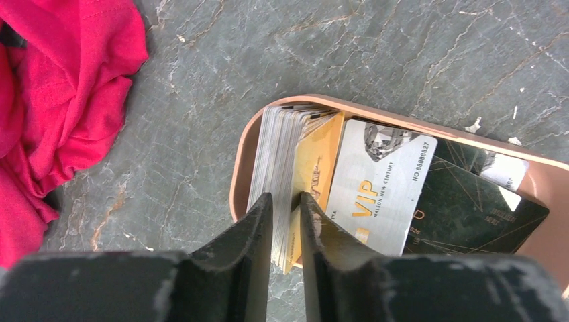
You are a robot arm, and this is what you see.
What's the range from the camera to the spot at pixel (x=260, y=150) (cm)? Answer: The camera is 14.3 centimetres from the spot at pixel (x=260, y=150).
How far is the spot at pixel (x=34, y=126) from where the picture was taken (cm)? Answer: That's 21.4 centimetres.
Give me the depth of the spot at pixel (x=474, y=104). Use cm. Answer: About 17.3 centimetres.
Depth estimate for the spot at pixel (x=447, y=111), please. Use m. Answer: Roughly 0.177 metres.
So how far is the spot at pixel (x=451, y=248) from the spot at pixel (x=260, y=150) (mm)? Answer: Estimated: 144 millimetres.
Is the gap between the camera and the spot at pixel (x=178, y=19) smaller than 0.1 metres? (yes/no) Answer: No
